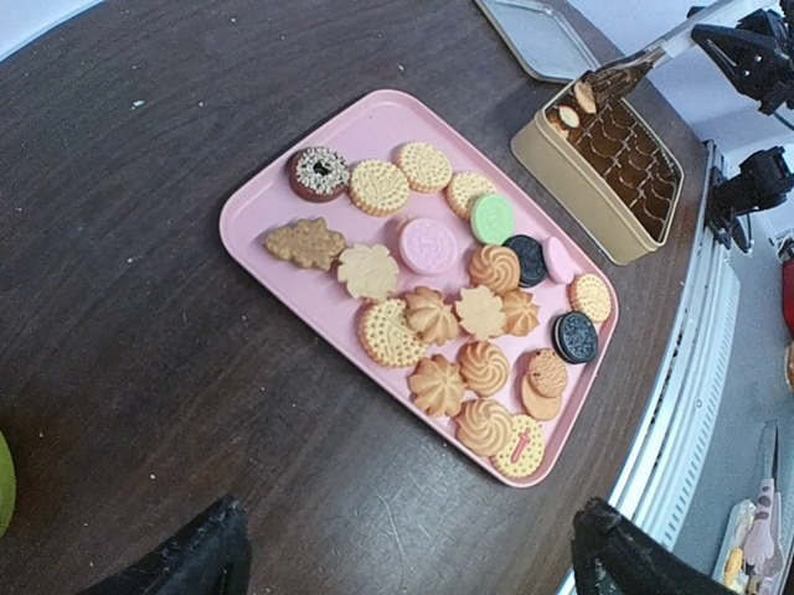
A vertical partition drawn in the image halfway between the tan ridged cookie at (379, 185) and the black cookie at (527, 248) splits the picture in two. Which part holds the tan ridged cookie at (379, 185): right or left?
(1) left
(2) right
1
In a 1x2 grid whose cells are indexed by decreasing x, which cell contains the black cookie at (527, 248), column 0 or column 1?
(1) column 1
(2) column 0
2
